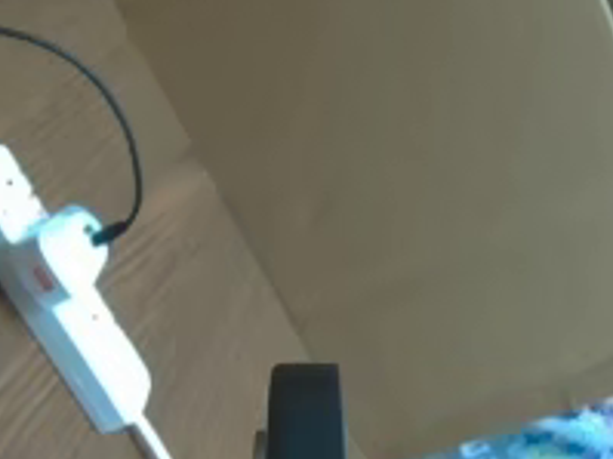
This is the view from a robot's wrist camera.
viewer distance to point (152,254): 33.8 inches.
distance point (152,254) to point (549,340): 17.3 inches.
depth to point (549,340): 41.3 inches.
